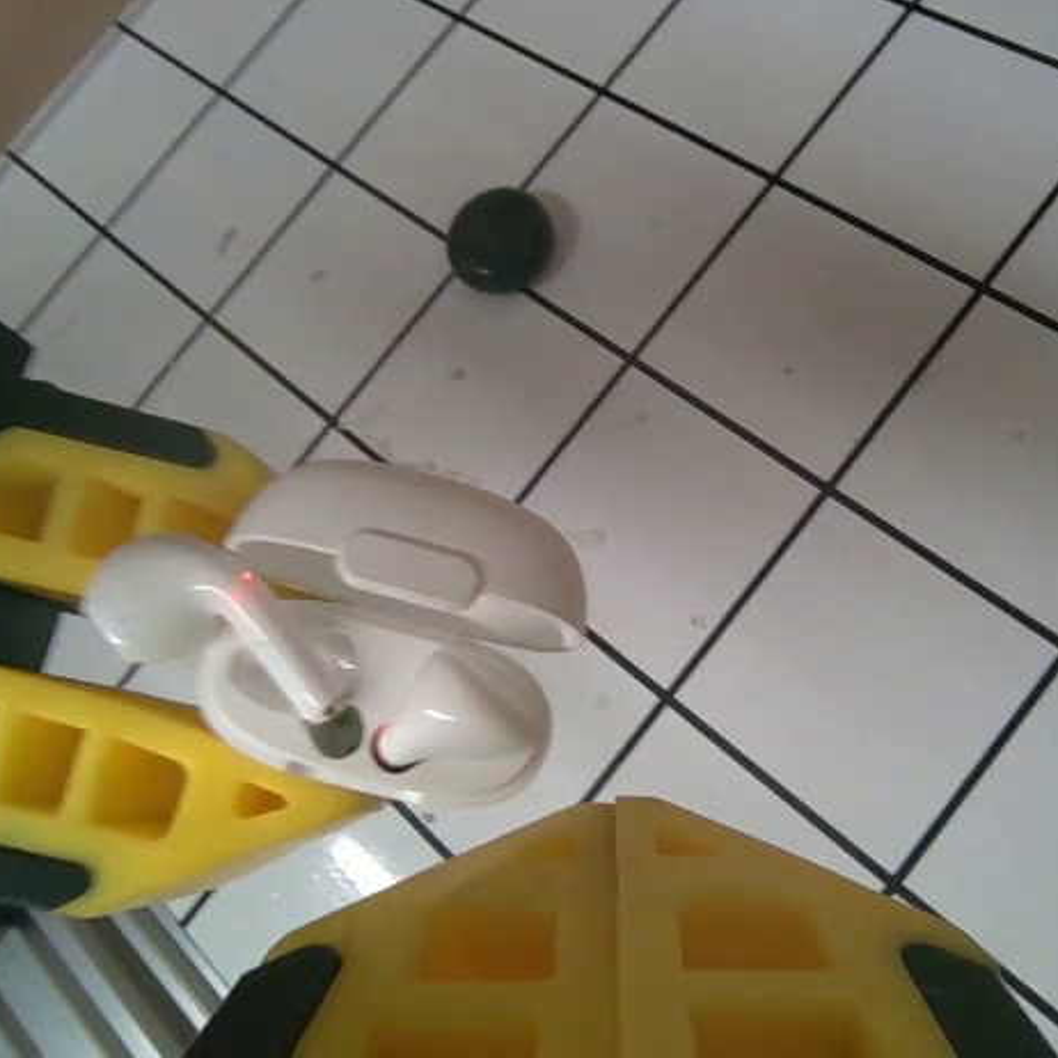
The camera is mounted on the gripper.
Q: Which of the round black disc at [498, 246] or the earbud at [163, 594] survives longer if the picture is cropped upward from its bottom?
A: the round black disc
Q: Pulled directly away from the camera, would the round black disc lead the way ahead of the earbud at [163, 594]?
A: yes
Q: Trimming the image upward from its lower edge, which of the earbud at [163, 594] or the round black disc is the first to be trimmed off?
A: the earbud
Q: To drag the earbud at [163, 594] away from the centre of the photo, which way should it be pulled, right or left?
A: left
